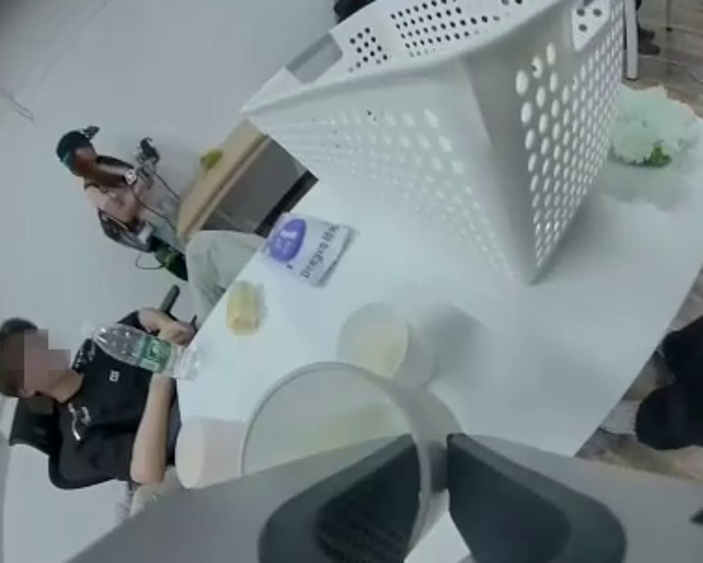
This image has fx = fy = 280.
[request] does pixel (x=261, y=339) sit closer to the lens than the white table at (x=568, y=327) does
True or false?
[reply] false
[request] For this image, determine the depth of pixel (x=315, y=357). Measure in inches. A rough figure will do.
[reply] I'd say 14 inches.
[request] How far is the white table at (x=568, y=327) from pixel (x=450, y=305)? Measure in inches. A rough figure will do.
[reply] 4 inches
[request] Which object lies further away from the lens, pixel (x=527, y=329) or pixel (x=356, y=294)?
[reply] Pixel (x=356, y=294), by depth.
[request] Depth check: is pixel (x=545, y=188) in front of pixel (x=450, y=305) from the camera's point of view? True or false?
[reply] true
